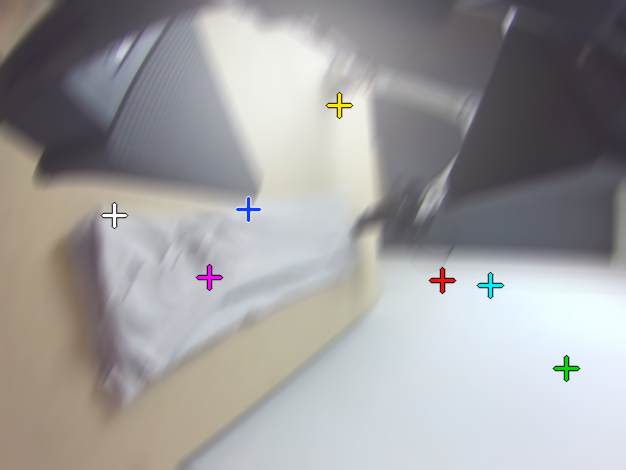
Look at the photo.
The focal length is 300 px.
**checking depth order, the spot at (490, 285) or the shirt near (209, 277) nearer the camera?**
The shirt near (209, 277) is closer to the camera.

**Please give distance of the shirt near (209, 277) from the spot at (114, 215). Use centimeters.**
16.7 centimetres

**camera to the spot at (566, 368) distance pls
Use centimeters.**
Looks like 41.5 centimetres.

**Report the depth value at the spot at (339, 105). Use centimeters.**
Estimated at 76.4 centimetres.

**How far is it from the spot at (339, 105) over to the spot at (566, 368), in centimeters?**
Looks like 85.8 centimetres.

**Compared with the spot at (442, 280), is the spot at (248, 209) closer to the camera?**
yes

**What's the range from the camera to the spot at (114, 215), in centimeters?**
Approximately 28.7 centimetres.

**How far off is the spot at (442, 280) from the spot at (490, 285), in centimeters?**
About 21.2 centimetres.

